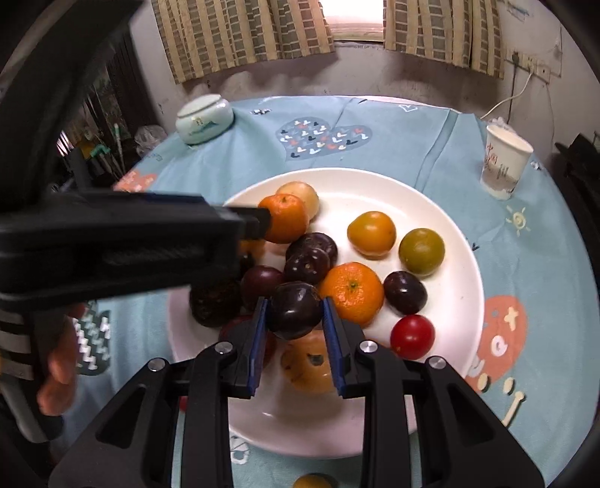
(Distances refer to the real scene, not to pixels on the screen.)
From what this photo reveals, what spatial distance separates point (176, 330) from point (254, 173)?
235 millimetres

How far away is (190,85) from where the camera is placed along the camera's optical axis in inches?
39.25

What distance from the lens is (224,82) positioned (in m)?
0.946

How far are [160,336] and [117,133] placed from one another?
5.647 ft

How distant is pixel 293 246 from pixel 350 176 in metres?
0.105

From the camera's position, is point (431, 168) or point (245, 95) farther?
point (245, 95)

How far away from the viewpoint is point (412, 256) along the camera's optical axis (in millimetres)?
162

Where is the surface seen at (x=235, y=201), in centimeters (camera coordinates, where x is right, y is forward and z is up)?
(-6.5, 23.2, 4.6)

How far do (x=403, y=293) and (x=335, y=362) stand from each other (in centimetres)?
9.0

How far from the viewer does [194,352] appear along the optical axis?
0.150 meters

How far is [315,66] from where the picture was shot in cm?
77.5

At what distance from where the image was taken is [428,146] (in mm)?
299

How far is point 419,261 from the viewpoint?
6.25 inches

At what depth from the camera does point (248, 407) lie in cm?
12.8

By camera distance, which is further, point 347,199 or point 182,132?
point 182,132

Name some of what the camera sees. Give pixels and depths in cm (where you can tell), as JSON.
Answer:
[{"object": "plate", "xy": [454, 281], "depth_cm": 15.6}, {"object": "yellow fruit", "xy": [312, 481]}]

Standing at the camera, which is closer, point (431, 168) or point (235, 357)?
point (235, 357)

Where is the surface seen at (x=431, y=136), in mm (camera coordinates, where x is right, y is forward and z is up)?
(232, 317, 189)
